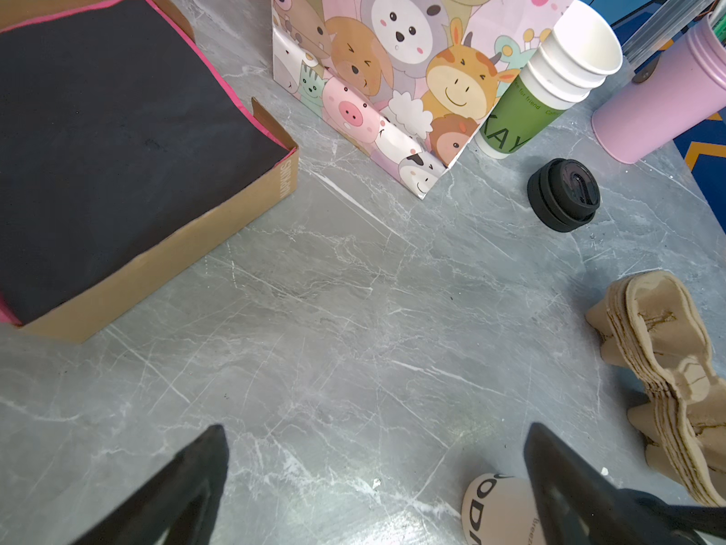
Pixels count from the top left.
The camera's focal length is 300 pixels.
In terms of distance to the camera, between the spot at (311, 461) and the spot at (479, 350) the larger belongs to the spot at (479, 350).
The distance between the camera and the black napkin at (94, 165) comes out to 9 in.
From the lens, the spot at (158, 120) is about 10 in away.
